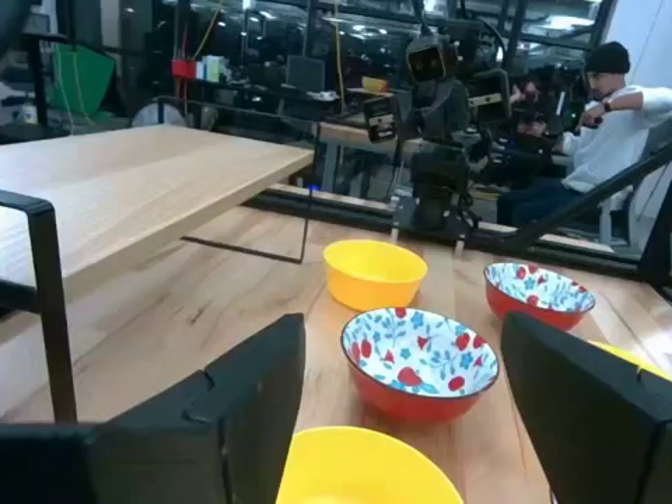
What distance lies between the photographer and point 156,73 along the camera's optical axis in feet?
13.50

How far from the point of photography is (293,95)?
4.07 m

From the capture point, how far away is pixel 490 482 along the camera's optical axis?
29.8 centimetres

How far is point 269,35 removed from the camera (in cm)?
395.3

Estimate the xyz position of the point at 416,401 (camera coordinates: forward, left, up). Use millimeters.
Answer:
(291, -53, -97)

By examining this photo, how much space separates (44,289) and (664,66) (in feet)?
13.49

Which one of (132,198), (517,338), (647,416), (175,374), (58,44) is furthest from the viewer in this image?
(58,44)

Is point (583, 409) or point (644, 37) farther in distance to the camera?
point (644, 37)

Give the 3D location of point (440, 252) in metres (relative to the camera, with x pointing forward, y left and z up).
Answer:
(0.701, -0.164, -0.001)

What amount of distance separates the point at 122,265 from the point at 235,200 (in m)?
0.13

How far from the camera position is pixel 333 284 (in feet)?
1.66

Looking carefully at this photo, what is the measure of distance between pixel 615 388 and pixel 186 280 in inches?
19.64

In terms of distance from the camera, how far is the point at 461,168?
2.214 feet

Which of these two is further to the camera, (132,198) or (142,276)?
(142,276)

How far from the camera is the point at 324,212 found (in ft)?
2.54

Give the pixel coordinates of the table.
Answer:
[476, 301]

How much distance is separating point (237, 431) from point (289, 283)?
18.78 inches

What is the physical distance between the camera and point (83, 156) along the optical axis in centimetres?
37.2
